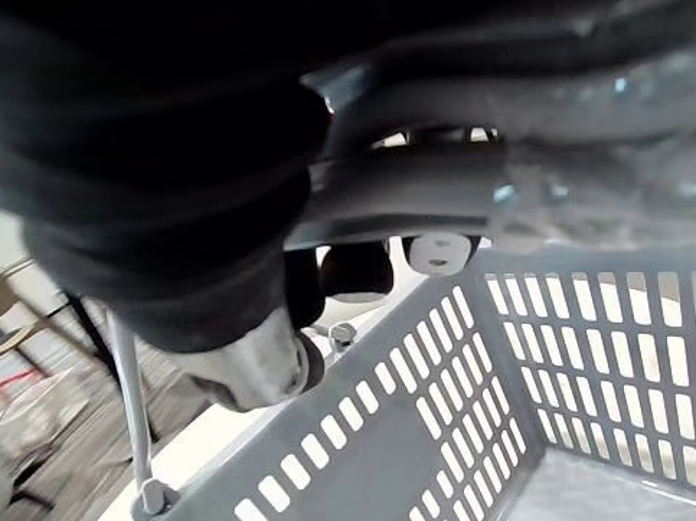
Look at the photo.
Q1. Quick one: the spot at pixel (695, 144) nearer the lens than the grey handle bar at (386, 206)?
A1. Yes.

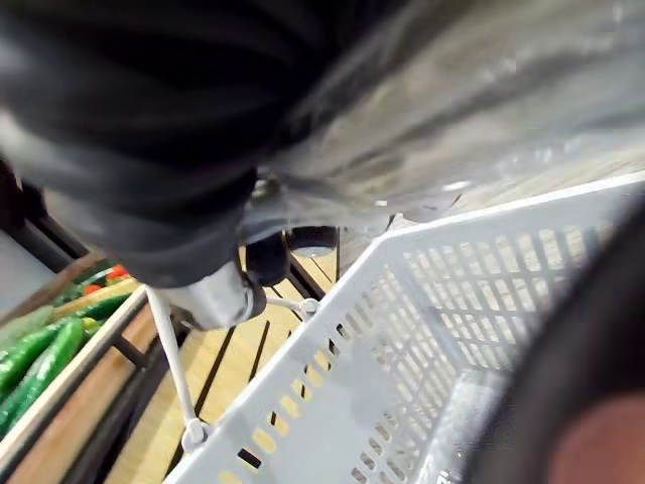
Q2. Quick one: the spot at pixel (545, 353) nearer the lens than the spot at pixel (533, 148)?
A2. No.

